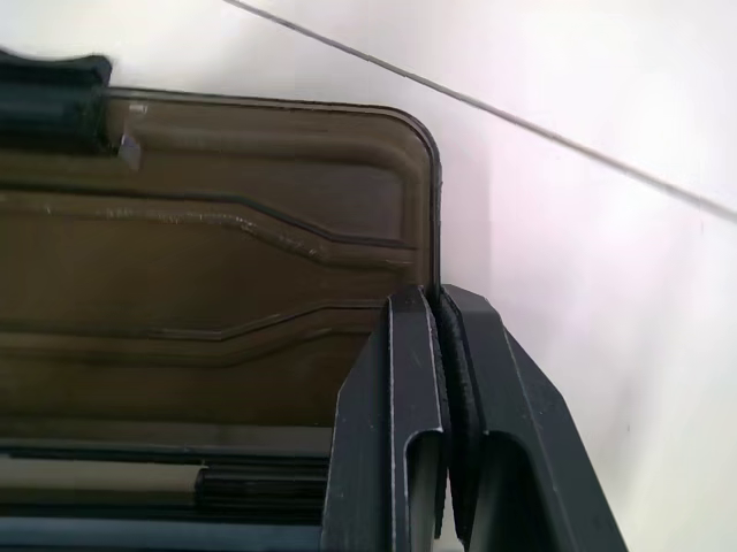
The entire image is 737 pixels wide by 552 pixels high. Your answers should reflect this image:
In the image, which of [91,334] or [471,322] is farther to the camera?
[91,334]

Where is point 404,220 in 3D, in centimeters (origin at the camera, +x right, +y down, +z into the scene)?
(1.0, -1.3, 10.8)

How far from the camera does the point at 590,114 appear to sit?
140mm

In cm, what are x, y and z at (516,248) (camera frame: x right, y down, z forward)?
(4.1, -0.7, 12.2)

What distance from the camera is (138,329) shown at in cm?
10.2

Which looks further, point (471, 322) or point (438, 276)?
point (438, 276)

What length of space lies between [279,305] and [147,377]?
0.032 m

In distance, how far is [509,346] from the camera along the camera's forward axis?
6.9cm

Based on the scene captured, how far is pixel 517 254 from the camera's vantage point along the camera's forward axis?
121 mm

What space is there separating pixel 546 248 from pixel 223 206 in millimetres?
85

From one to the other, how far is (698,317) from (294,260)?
4.34 inches

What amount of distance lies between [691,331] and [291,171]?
114mm

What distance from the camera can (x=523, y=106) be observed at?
0.138m

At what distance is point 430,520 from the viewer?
6.2 cm

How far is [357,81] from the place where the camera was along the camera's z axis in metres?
0.136

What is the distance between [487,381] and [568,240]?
77 mm

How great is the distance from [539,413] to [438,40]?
0.126m

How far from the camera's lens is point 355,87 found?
135mm

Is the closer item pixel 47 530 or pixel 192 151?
pixel 47 530

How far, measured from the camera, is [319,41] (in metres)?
0.140

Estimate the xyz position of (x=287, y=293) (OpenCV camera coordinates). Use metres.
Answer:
(-0.017, 0.004, 0.104)
